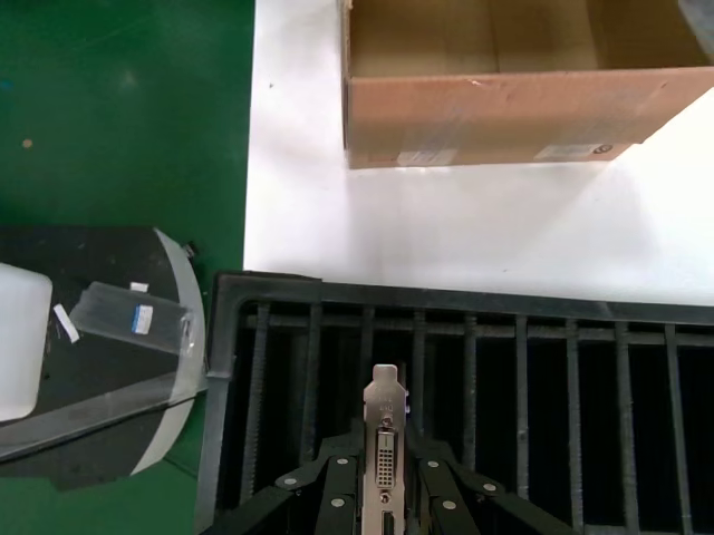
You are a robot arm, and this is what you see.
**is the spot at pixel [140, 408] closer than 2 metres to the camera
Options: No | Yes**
Yes

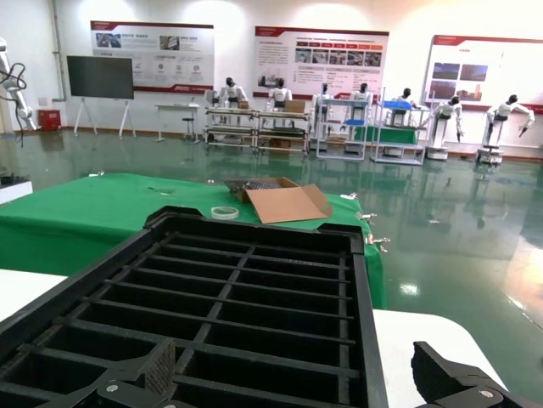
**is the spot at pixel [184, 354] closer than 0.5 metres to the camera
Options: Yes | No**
Yes

